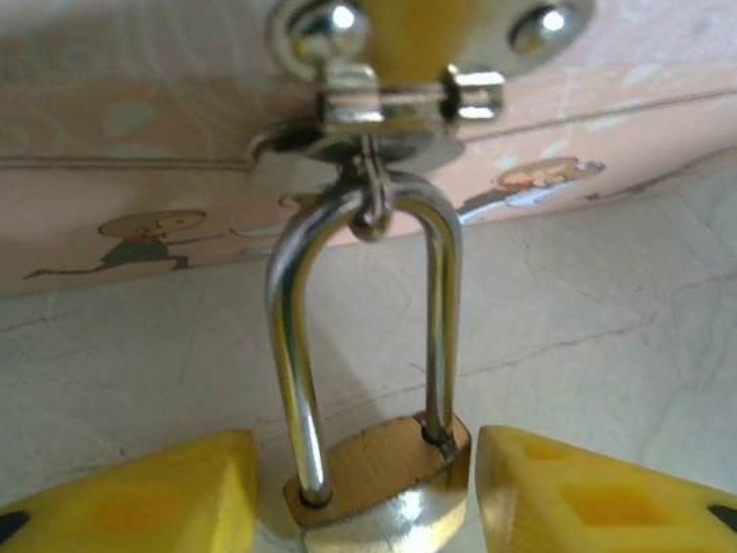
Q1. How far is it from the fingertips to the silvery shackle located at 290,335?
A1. 0.046 meters

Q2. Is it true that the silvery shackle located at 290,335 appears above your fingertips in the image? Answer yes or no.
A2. Yes

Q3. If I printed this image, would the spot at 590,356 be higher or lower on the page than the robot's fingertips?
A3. Higher

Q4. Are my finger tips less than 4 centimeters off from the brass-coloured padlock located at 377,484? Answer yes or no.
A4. Yes

